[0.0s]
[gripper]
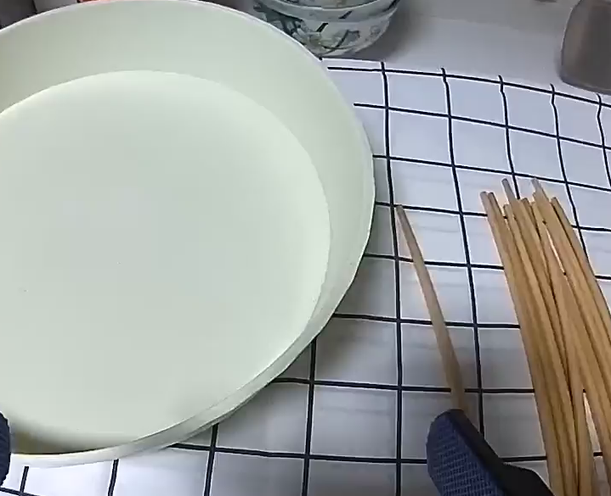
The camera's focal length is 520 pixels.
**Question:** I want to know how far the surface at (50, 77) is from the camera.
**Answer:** 32.1 cm.

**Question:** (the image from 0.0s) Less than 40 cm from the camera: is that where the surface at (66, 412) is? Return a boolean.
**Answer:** True

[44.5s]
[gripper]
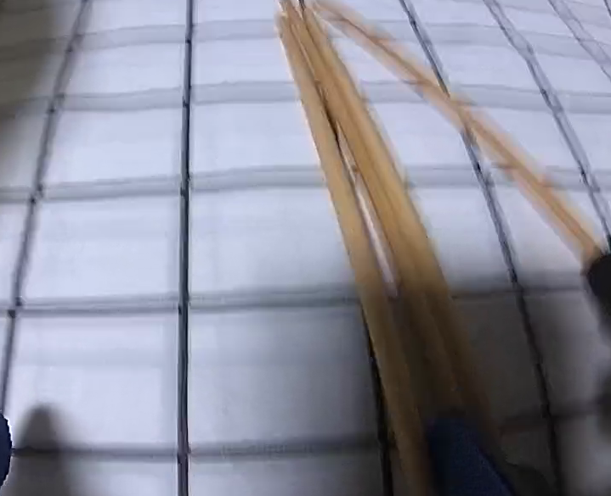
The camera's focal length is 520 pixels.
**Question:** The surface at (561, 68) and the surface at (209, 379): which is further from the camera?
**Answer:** The surface at (561, 68).

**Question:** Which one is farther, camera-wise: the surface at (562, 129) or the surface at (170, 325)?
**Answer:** The surface at (562, 129).

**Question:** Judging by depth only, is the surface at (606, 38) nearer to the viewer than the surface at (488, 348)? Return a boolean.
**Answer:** False

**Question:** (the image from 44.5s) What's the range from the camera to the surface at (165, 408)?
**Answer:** 11.7 cm.

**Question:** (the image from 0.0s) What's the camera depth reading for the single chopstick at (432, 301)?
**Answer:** 29.1 cm.

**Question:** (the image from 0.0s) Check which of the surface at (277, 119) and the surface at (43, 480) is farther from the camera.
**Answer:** The surface at (277, 119).

